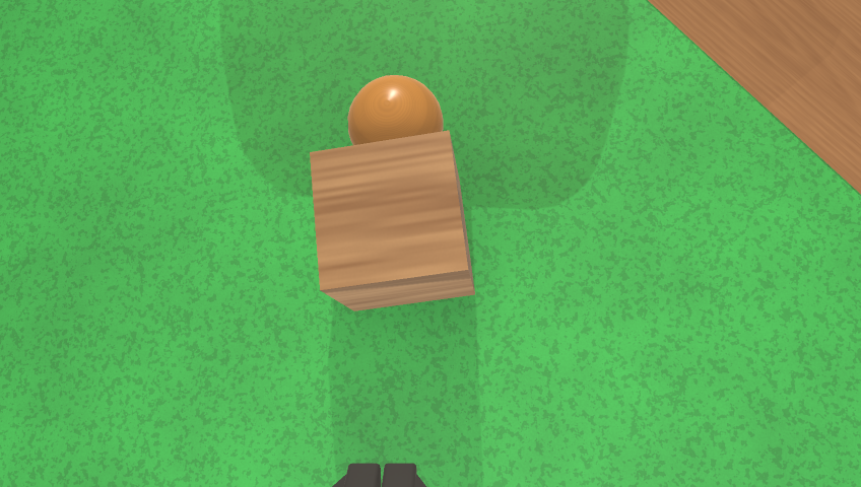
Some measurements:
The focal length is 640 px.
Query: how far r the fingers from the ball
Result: 14.3 cm
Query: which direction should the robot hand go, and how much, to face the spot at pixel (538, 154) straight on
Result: 5.6 cm to the right; 5.5 cm up
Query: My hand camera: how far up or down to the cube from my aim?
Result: 4.0 cm up
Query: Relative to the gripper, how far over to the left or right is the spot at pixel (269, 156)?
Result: 6.5 cm to the left
